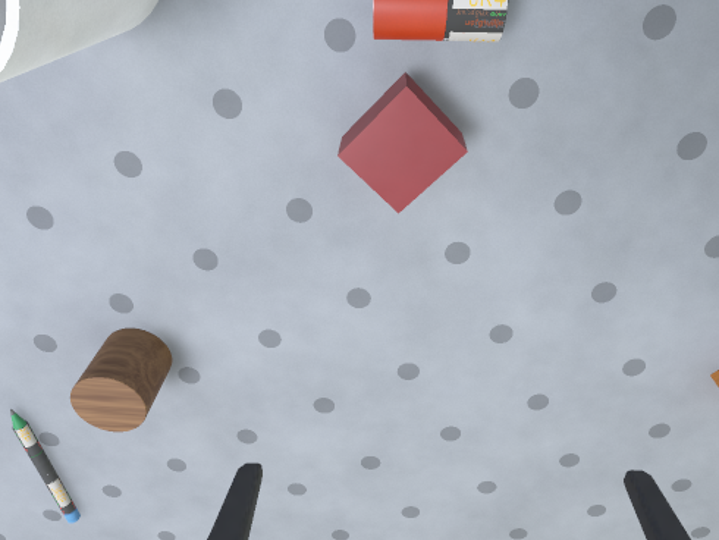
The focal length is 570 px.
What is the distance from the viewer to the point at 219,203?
0.951ft

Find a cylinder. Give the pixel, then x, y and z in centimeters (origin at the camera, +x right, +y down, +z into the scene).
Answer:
[122,380], at (-12.2, 5.7, 29.7)

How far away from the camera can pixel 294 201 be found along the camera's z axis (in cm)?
28.7

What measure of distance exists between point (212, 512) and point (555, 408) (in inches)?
10.06

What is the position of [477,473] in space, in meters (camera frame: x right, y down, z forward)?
(0.080, 0.138, 0.381)

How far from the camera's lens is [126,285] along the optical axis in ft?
1.04

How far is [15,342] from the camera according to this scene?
0.34m

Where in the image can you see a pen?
[44,467]

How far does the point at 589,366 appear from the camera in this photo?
0.33 m

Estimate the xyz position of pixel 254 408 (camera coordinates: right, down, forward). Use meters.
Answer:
(-0.066, 0.088, 0.360)

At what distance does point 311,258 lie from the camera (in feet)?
0.99

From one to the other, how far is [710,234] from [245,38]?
24.1 centimetres

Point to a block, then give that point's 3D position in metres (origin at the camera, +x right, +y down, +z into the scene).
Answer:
(402,144), at (0.018, -0.052, 0.243)

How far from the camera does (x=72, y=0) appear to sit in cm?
17.2

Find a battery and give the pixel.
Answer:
[439,2]

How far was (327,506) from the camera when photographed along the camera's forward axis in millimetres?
406
